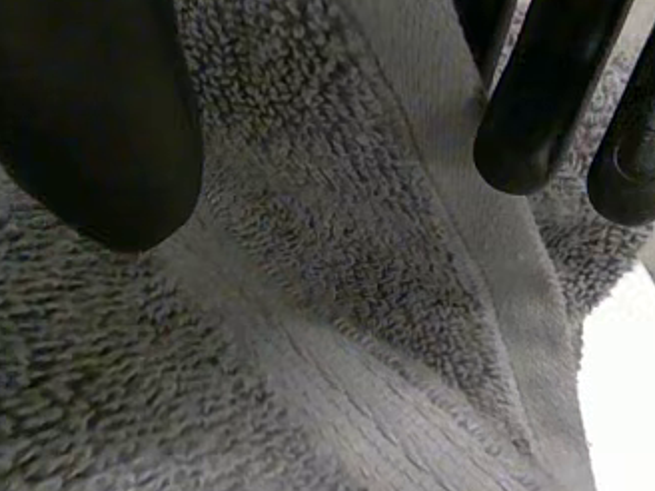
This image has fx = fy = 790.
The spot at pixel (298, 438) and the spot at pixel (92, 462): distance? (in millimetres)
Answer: about 32 mm
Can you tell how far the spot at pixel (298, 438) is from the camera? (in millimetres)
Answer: about 106 mm
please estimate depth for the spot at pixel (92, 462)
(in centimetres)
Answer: about 8.2 cm
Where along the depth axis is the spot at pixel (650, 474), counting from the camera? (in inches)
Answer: about 17.0 in
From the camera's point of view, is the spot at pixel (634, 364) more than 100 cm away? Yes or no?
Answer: no
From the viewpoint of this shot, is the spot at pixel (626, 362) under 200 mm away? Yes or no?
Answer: no
